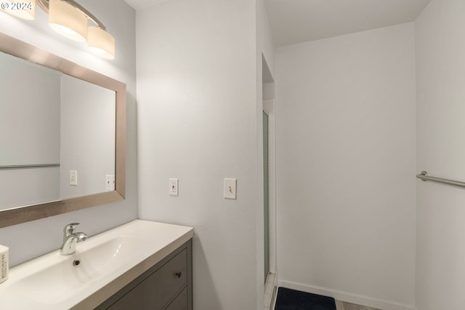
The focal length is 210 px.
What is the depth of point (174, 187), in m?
1.419
